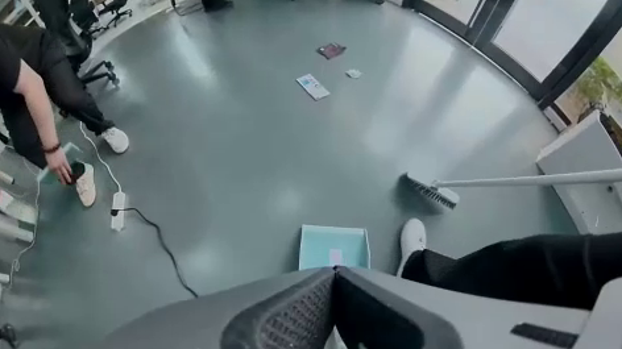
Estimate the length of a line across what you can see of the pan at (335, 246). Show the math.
Real span ≈ 26.6 cm
Edge pixels: (299, 246), (369, 246)
Span in pixels = 369 - 299 = 70 px
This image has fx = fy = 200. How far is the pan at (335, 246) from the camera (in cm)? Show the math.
Depth = focal length * real span / span in pixels = 200 * 26.6 / 70 = 76.0 cm
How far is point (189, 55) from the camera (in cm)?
120.9
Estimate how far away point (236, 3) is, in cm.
165.6
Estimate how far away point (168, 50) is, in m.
1.251
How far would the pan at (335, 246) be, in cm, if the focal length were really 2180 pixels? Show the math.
Depth = focal length * real span / span in pixels = 2180 * 26.6 / 70 = 828.4 cm
